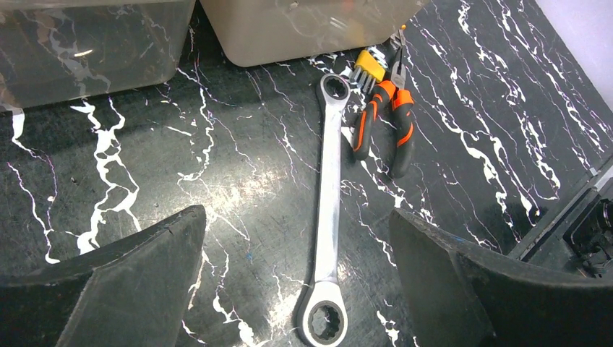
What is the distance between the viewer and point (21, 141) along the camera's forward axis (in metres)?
0.19

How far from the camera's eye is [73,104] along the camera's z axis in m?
0.21

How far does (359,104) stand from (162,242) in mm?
250

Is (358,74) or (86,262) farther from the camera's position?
(358,74)

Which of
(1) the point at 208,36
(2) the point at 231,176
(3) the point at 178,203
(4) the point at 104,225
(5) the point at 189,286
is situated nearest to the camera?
(5) the point at 189,286

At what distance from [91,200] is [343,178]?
0.615ft

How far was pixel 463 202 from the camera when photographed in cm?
32.2

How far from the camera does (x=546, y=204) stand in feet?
1.24

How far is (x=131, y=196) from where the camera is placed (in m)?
0.20

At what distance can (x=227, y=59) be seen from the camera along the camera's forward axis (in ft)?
0.88

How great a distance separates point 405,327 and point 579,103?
499 millimetres

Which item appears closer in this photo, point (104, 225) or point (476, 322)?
point (476, 322)

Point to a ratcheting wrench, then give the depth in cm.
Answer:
[328,210], 25.2 cm

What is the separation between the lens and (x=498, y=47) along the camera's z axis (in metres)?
0.45

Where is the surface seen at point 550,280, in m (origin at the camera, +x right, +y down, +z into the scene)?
(0.051, 0.021, 0.063)

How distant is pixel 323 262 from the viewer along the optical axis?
0.24 m

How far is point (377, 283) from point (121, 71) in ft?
0.79

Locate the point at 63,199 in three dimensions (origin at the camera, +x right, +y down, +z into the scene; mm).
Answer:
(-146, 14, 190)
